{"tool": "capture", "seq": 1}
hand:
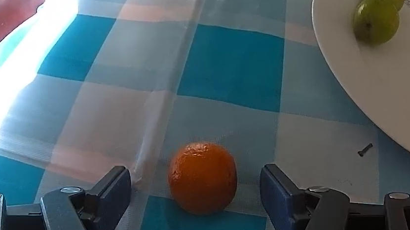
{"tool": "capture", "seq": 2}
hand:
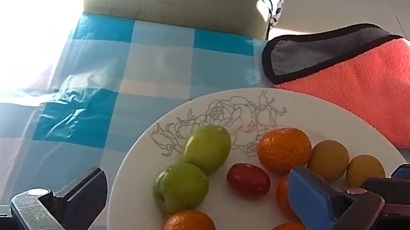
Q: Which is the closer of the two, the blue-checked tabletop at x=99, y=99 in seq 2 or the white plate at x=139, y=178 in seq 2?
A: the white plate
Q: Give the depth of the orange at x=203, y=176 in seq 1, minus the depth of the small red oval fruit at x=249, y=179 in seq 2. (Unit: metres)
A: -0.073 m
